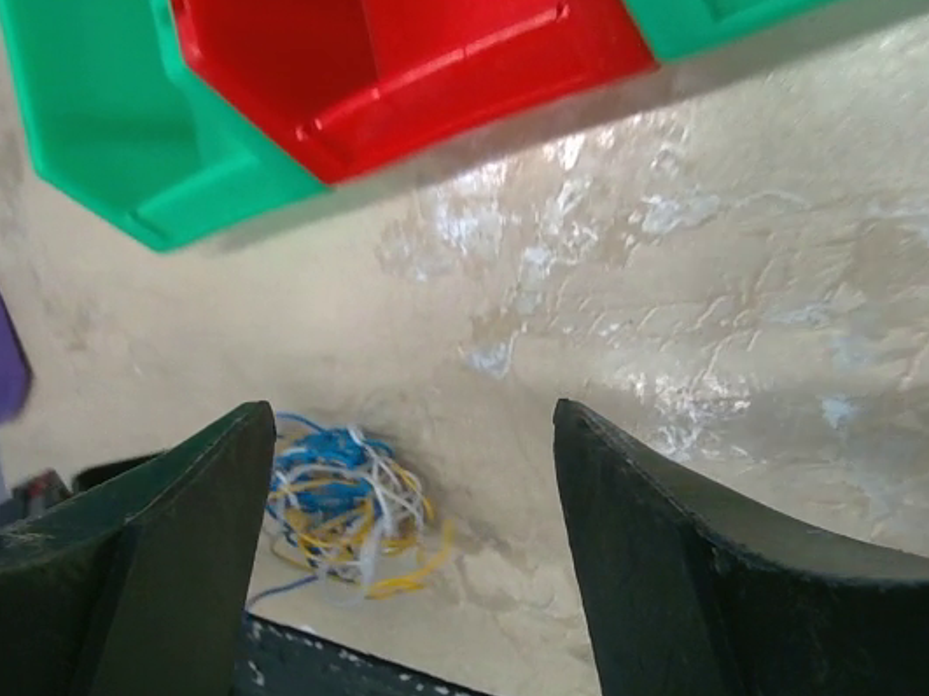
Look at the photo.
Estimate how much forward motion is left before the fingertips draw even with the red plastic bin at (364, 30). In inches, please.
Approx. 6.5 in
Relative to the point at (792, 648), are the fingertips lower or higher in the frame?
Higher
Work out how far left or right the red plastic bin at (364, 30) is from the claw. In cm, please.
Left by 1.8 cm
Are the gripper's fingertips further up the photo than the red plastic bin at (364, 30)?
No
